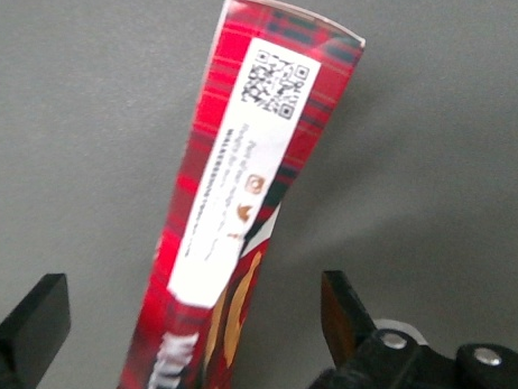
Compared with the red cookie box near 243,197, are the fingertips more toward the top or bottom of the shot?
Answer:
bottom
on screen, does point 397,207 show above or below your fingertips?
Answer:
above
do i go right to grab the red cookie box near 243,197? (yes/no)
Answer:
yes
